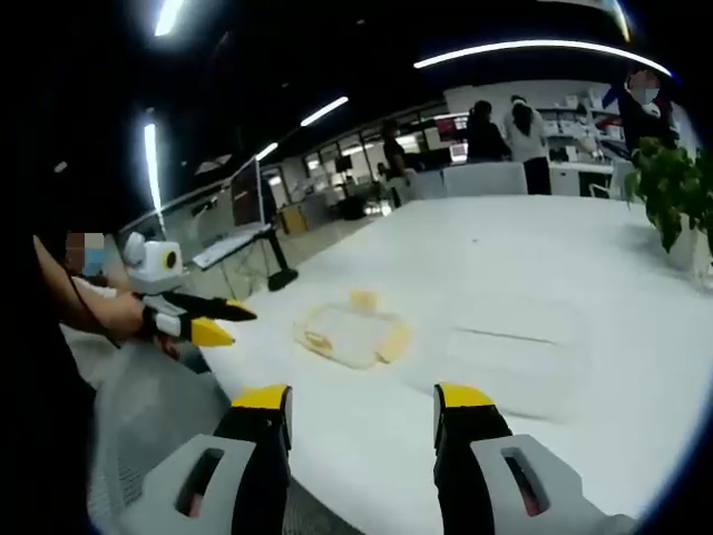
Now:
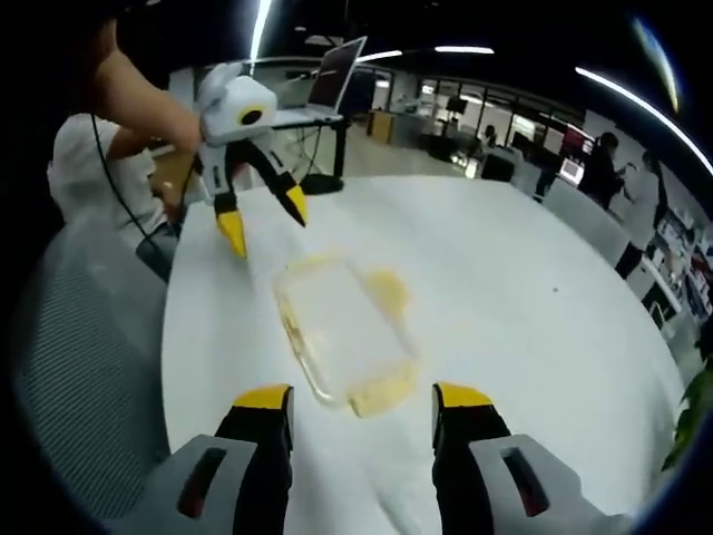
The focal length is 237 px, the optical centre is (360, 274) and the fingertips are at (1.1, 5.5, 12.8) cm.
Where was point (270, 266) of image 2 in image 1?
[280, 329]
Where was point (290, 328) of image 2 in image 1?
[317, 345]
